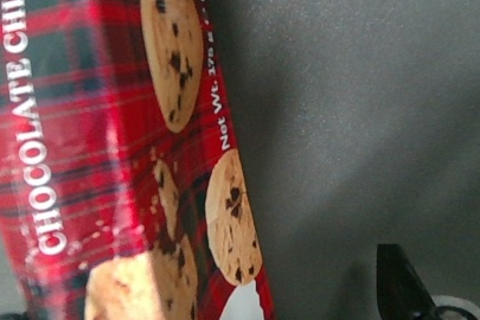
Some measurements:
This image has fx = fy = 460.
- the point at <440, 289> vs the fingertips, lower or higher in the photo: Lower.
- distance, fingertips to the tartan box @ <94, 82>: 9.5 cm.
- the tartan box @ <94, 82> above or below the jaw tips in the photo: Above.
